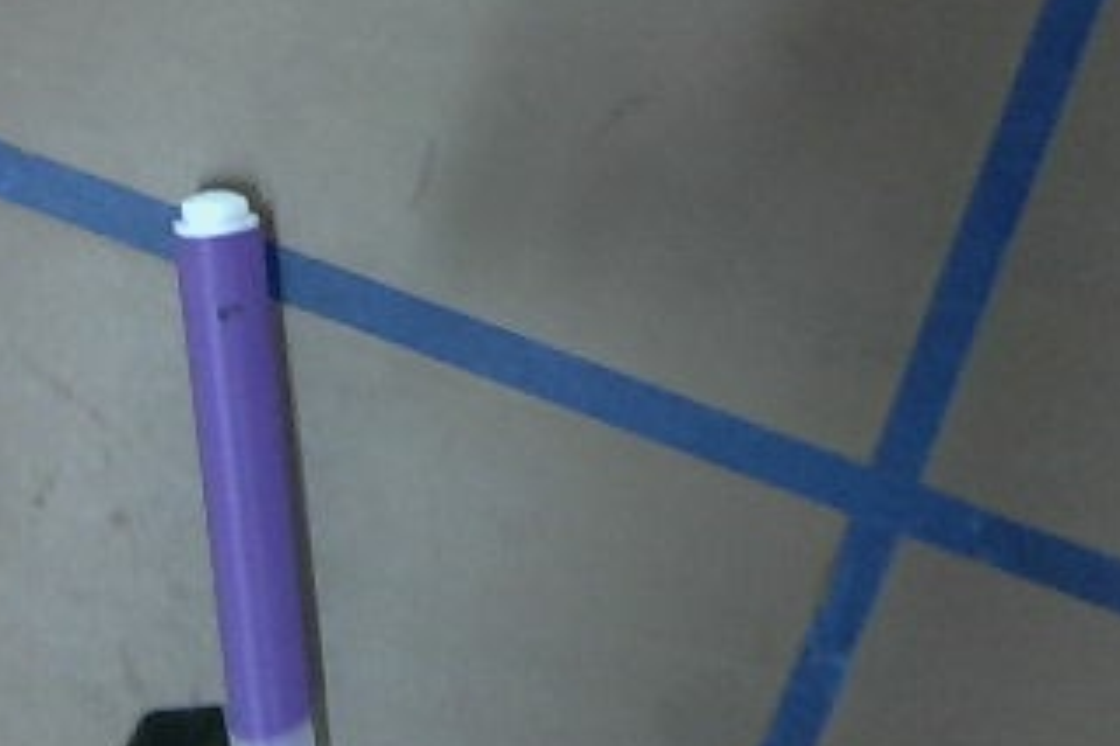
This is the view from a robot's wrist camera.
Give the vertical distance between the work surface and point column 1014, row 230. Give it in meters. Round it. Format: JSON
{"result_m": 0.00}
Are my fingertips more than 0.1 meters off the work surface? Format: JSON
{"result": true}
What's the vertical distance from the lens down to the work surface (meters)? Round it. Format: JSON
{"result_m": 0.29}
